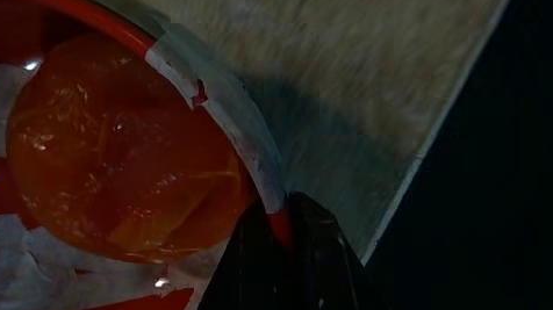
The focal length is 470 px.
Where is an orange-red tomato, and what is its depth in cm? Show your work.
Position in the image: (130, 175)
Edge pixels: (24, 87), (214, 243)
Span in the image = √((214 - 24)² + (243 - 87)²) = 246 px
True span ≈ 6.2 cm
Depth = focal length × true span / span in the image = 470 × 6.2 / 246 = 11.8 cm
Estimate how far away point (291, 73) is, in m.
0.16
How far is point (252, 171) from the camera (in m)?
0.08
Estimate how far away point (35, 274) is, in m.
0.15
